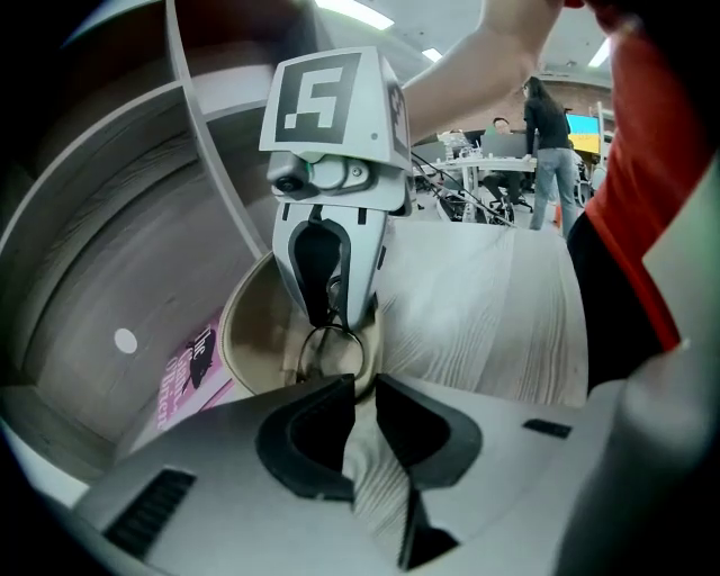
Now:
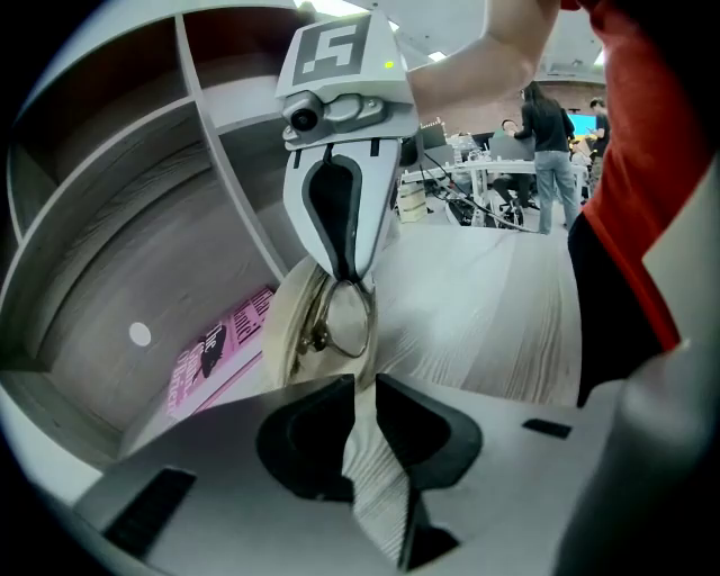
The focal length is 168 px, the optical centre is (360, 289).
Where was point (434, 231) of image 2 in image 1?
[431, 227]
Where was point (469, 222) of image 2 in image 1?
[460, 218]
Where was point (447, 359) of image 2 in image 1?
[455, 360]
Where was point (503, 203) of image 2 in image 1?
[493, 199]
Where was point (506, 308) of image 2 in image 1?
[510, 306]
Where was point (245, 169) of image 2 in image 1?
[234, 161]
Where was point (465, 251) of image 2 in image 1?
[463, 248]
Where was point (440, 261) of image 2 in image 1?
[439, 258]
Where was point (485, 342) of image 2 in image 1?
[492, 341]
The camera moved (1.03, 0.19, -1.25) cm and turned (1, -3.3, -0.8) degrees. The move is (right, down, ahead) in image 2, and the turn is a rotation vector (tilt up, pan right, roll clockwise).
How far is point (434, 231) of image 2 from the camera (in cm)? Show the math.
Same point in image 1: (431, 227)
Lens distortion: small
Corrected for the turn = (431, 227) rotated by (-1, 3.3, 0.8) degrees = (443, 230)
Shift in x = 443 - 434 = 9 px, too small to triangulate
Estimated depth ≈ 34.6 cm
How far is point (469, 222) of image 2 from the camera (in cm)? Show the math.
Same point in image 1: (460, 218)
Lens distortion: too large to triangulate
Estimated depth ≈ 151.7 cm
